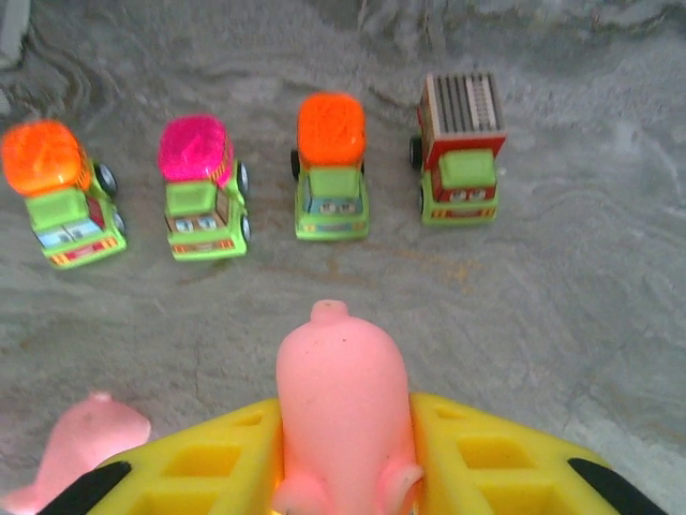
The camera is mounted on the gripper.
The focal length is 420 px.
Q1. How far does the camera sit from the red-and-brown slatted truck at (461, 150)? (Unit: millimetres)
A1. Approx. 151 millimetres

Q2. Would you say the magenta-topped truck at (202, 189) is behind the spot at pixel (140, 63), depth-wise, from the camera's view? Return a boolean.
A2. False

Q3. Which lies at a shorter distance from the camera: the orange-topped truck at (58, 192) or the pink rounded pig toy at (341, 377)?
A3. The pink rounded pig toy

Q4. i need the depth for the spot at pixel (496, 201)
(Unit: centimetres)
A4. Approx. 16.1 centimetres

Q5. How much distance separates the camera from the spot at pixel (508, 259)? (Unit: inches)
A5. Approx. 6.7 inches

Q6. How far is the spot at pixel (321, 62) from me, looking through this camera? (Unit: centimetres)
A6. Approx. 20.4 centimetres

